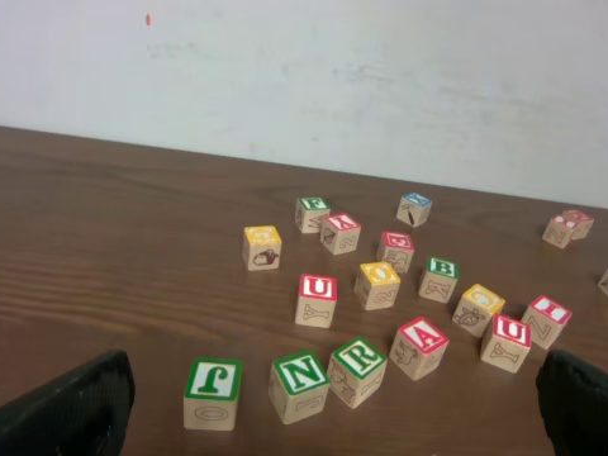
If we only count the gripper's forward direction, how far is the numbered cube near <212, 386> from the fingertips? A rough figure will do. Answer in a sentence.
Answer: That'd be 10 centimetres.
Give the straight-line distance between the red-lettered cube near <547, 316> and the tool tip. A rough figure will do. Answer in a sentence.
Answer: I'd put it at 32 centimetres.
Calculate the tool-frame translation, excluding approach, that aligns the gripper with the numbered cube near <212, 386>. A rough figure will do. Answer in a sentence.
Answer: Move the gripper 7 centimetres to the left and 12 centimetres down.
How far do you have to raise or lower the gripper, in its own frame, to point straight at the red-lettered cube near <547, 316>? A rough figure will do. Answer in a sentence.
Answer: Go 15 centimetres down.
